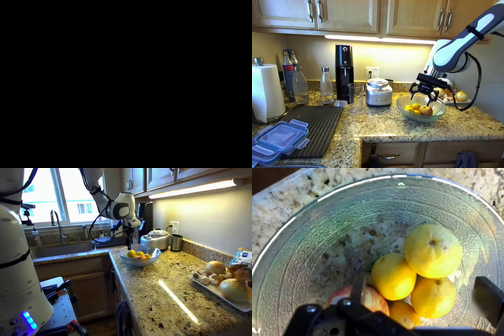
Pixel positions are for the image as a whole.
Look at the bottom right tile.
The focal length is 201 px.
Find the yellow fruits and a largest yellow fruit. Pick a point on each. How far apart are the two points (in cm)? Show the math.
Yellow fruits: pixel (433, 297), depth ≈ 24.9 cm
Largest yellow fruit: pixel (433, 250), depth ≈ 20.5 cm
Gap across the image ≈ 5.6 cm
Depth gap = 24.9 − 20.5 = 4.4 cm
Total distance = √(gap across the image² + depth gap²) = √(5.6² + 4.4²) = 7.1 cm
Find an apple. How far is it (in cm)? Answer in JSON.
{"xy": [376, 299], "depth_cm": 23.5}
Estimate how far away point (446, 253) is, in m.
0.207
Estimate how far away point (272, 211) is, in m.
0.238
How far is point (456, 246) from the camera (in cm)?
21.5
